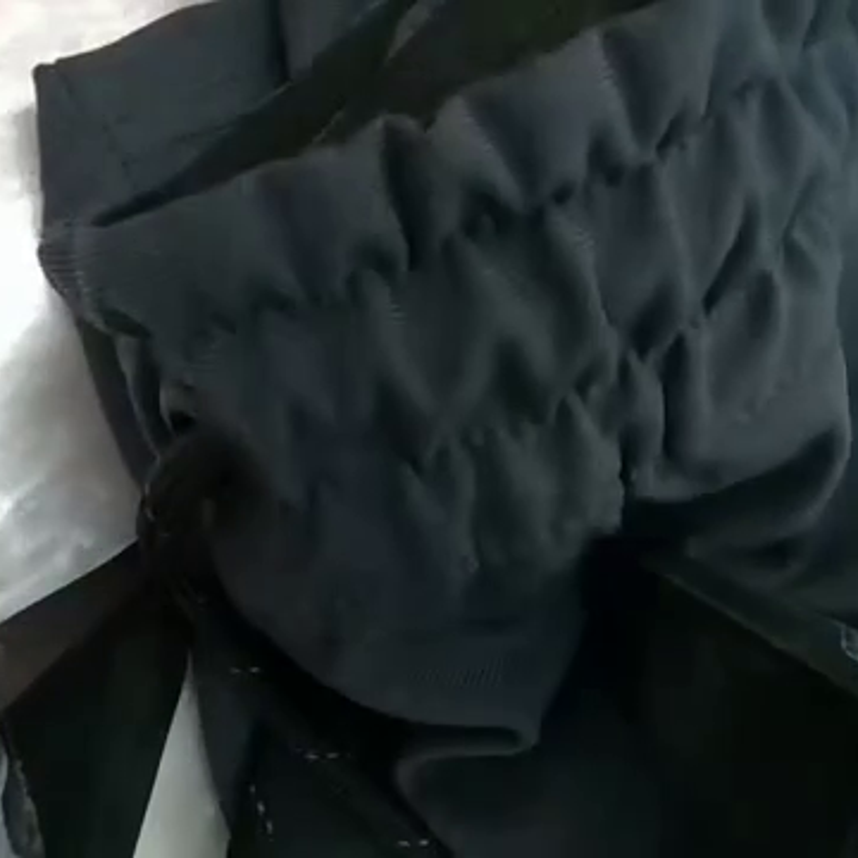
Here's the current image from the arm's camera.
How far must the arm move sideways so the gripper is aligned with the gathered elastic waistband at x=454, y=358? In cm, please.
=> Right: 0.5 cm.
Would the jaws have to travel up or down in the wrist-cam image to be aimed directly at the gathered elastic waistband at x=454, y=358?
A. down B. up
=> B
